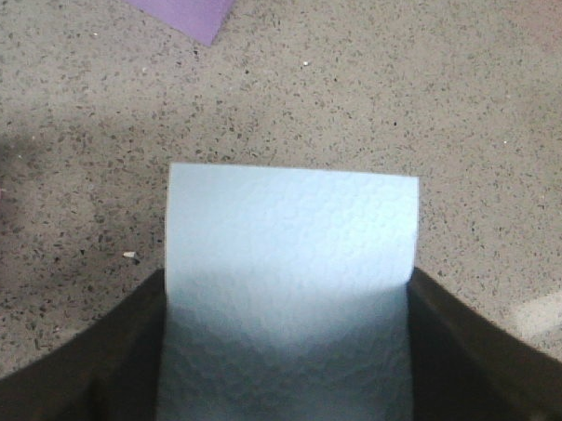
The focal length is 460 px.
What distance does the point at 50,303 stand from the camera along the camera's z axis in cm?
20.0

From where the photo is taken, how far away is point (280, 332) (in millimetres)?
101

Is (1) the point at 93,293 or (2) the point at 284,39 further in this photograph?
(2) the point at 284,39

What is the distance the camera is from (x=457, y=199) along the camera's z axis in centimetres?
28.4

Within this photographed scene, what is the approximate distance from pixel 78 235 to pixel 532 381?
0.19 meters

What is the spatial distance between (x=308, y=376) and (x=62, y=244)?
148 mm

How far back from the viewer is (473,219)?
28.4 centimetres

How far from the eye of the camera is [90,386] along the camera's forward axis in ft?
0.22

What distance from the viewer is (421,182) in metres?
0.28

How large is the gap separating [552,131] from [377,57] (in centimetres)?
14.4

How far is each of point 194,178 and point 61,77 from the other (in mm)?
156

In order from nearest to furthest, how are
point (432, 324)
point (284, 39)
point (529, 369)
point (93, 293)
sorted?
1. point (529, 369)
2. point (432, 324)
3. point (93, 293)
4. point (284, 39)

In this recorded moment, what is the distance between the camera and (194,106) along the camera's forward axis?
240mm

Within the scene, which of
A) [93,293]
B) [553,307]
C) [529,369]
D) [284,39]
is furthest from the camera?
[553,307]

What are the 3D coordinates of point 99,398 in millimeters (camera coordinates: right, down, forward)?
(-27, 28, 70)

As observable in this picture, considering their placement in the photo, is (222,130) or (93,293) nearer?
(93,293)

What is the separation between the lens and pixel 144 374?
0.09 metres

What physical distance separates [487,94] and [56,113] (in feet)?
0.88

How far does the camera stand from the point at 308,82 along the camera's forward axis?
10.47 inches

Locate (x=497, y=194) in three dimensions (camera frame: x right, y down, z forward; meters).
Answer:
(0.140, -0.010, 0.295)

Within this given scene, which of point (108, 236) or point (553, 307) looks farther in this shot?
point (553, 307)

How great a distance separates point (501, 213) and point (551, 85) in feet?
0.39

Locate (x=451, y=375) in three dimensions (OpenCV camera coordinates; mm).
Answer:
(31, 30, 83)
